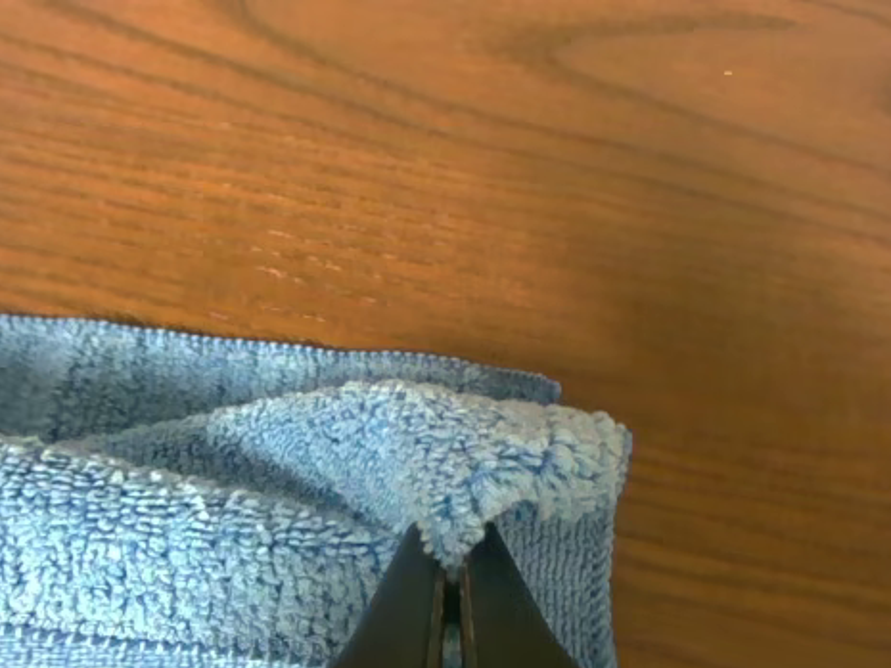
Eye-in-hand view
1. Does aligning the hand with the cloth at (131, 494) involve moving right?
no
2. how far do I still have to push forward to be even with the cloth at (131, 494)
1.3 in
